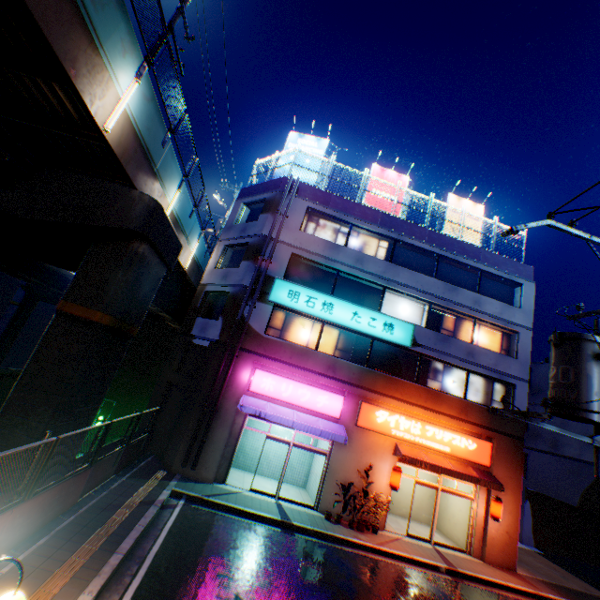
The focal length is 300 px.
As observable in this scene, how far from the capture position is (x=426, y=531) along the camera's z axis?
15430mm

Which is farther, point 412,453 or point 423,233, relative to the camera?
point 423,233

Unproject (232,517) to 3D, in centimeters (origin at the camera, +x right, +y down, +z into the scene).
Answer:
(-245, 781, 1080)

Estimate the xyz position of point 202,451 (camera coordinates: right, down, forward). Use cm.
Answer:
(-421, 657, 1302)

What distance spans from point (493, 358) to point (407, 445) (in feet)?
22.3

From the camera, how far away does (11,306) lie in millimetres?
44469

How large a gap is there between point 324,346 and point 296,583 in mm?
9296

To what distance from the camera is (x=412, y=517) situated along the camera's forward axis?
16.8 meters

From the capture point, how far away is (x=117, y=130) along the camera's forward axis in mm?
8414

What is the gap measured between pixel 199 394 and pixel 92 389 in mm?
4346

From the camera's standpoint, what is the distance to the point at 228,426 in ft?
44.1

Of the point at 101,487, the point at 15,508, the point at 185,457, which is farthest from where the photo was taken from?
the point at 185,457

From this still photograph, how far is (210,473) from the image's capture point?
12.9 meters

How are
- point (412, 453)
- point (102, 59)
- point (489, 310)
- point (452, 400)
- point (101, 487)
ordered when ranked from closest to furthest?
point (102, 59) < point (101, 487) < point (412, 453) < point (452, 400) < point (489, 310)

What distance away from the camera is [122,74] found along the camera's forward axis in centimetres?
784

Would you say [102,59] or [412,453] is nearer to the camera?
[102,59]

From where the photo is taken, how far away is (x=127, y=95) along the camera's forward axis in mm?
8266

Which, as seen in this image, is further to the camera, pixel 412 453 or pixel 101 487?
pixel 412 453

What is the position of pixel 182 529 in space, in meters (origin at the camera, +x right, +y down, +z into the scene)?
(-3.55, 6.91, 9.05)

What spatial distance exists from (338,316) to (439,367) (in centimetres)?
634

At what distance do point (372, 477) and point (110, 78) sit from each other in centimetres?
1741

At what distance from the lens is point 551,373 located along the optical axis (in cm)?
604

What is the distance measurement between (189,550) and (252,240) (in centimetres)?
1295
